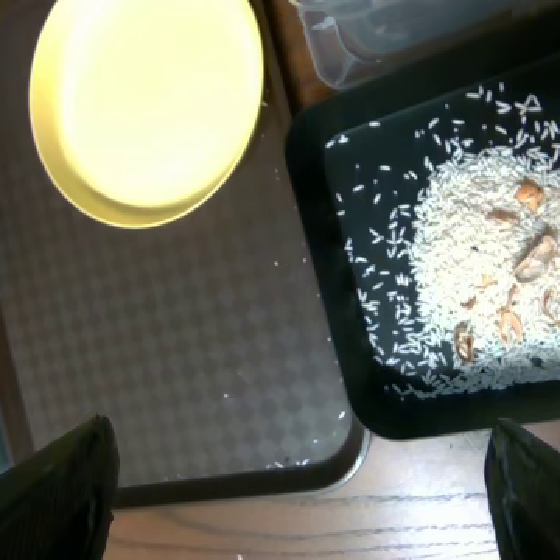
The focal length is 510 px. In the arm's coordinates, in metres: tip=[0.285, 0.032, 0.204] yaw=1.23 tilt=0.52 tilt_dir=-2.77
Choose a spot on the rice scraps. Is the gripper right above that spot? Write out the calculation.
Rice scraps: pixel (486, 248)
Going straight down, the gripper lands at: (425, 323)
Offset right in the picture: about 0.032 m
Offset up in the picture: about 0.043 m
Picture right, in the arm's axes = (cos(yaw), sin(yaw)) = (cos(1.23), sin(1.23)) = (0.334, 0.942)
Picture up, in the arm's axes = (-sin(yaw), cos(yaw)) = (-0.942, 0.334)
Move = offset right * picture right + offset up * picture up = 0.032 * (0.334, 0.942) + 0.043 * (-0.942, 0.334) = (-0.030, 0.045) m
Target = tip + move = (0.285, 0.032) + (-0.030, 0.045) = (0.255, 0.077) m
Length of the move = sqrt((-0.030)^2 + 0.045^2) = 0.054 m
Lined up (within 0.02 m)? 0.054 >= 0.02, so no
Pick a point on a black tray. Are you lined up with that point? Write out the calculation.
Black tray: pixel (329, 181)
Going straight down, the gripper lands at: (425, 323)
Offset right in the picture: about -0.059 m
Offset up in the picture: about 0.085 m
Picture right, in the arm's axes = (cos(yaw), sin(yaw)) = (cos(1.23), sin(1.23)) = (0.334, 0.942)
Picture up, in the arm's axes = (-sin(yaw), cos(yaw)) = (-0.942, 0.334)
Move = offset right * picture right + offset up * picture up = -0.059 * (0.334, 0.942) + 0.085 * (-0.942, 0.334) = (-0.100, -0.027) m
Target = tip + move = (0.285, 0.032) + (-0.100, -0.027) = (0.185, 0.005) m
Length of the move = sqrt((-0.100)^2 + (-0.027)^2) = 0.104 m
Lined up (within 0.02 m)? 0.104 >= 0.02, so no
